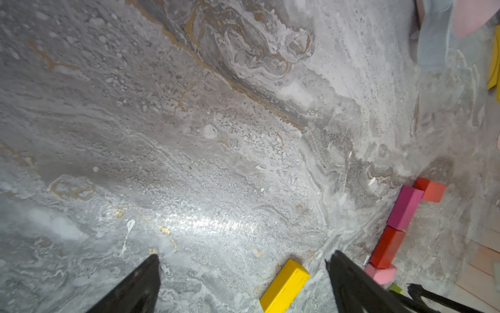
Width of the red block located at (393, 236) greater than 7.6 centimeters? no
